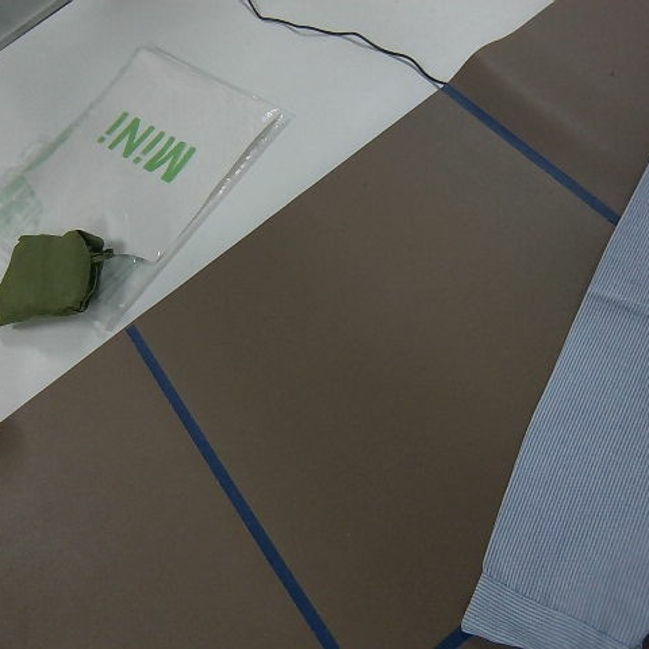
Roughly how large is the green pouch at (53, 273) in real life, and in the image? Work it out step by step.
True size: about 12.2 cm
Opposite edges: (1, 282), (100, 267)
Size in pixels = sqrt((100 - 1)^2 + (282 - 267)^2) = 100 px
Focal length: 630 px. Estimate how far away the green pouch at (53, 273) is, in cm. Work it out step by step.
Depth = focal length * true size / size in pixels = 630 * 12.2 / 100 = 76.9 cm
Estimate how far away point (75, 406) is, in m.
0.582
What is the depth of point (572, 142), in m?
0.592
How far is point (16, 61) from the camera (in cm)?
97.6
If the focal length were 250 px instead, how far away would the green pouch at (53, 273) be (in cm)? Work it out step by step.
Depth = focal length * true size / size in pixels = 250 * 12.2 / 100 = 30.5 cm
